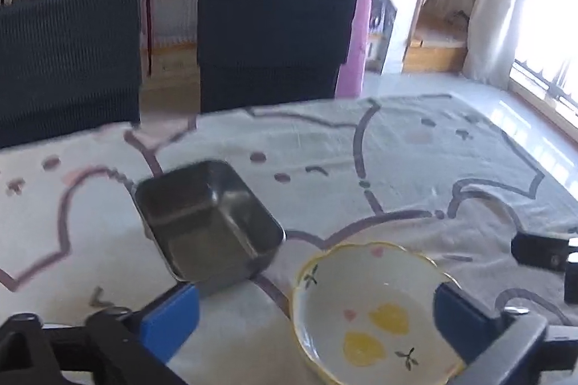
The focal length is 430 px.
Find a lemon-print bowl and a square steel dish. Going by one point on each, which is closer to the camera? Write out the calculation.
Lemon-print bowl: at (363, 325), depth ≈ 35.3 cm
Square steel dish: at (215, 235), depth ≈ 41.1 cm
Compare the depths: 35.3 < 41.1
Answer: lemon-print bowl
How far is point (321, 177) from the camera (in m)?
0.499
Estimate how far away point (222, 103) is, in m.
1.067
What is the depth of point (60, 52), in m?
0.717
